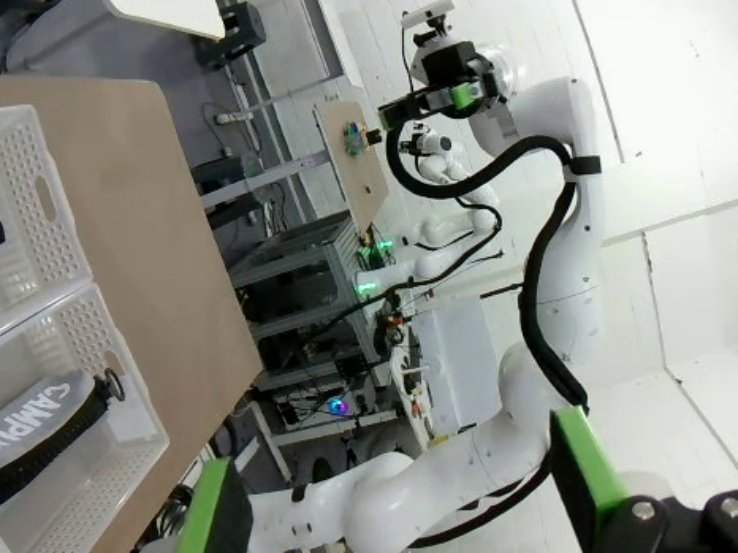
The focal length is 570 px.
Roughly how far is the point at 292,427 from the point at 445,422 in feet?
2.669

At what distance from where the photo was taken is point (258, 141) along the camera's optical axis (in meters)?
4.083

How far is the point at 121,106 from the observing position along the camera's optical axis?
2.811ft

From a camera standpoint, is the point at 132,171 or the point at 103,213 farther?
the point at 132,171

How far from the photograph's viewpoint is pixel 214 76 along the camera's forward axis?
3.597m

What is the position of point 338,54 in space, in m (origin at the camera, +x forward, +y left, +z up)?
(2.970, 0.171, 1.203)

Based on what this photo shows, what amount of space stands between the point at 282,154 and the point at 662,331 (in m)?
3.231

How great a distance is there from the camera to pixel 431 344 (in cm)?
269.1

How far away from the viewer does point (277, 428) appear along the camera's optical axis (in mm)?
2977

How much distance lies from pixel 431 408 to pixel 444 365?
0.243 m

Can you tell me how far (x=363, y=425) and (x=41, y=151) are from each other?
2484 millimetres

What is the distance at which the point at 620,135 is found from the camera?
371.5 cm

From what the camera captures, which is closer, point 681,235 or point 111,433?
point 111,433

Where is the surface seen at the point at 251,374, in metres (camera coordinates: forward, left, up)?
(1.066, 0.224, -0.185)

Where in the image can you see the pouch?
(30, 431)

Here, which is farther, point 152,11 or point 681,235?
point 681,235

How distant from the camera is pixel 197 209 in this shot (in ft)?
3.403

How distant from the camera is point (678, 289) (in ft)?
13.070
